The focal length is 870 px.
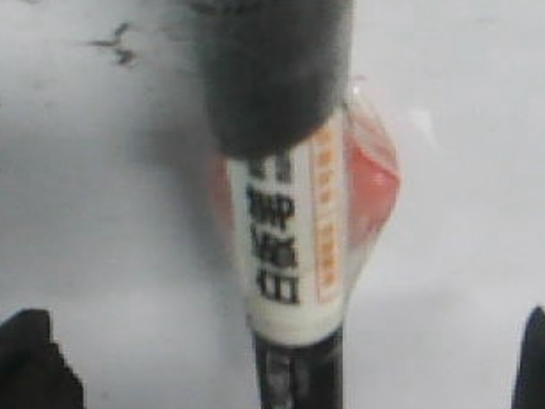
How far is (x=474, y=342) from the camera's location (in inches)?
6.92

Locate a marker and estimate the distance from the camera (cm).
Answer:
(295, 324), 11.7 cm

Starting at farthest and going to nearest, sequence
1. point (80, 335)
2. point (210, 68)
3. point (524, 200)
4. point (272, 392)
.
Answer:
point (80, 335), point (524, 200), point (272, 392), point (210, 68)

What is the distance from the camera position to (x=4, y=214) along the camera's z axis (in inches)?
6.04

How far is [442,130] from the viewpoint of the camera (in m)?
0.139

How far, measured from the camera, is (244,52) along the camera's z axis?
9.3cm

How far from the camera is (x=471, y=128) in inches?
5.44

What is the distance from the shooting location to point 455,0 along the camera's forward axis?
0.122m

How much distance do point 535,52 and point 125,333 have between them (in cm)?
9.7

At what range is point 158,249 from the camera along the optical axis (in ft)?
0.522

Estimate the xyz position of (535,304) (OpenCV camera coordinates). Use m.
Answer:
(0.051, 0.019, 0.167)

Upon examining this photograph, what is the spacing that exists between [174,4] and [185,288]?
0.063 meters

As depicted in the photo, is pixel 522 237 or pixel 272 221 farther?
pixel 522 237

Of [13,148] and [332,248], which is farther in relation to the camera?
[13,148]

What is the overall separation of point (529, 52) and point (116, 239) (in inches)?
3.07

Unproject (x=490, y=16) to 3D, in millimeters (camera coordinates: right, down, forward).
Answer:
(31, -27, 124)

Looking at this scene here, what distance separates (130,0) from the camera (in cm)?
12.2
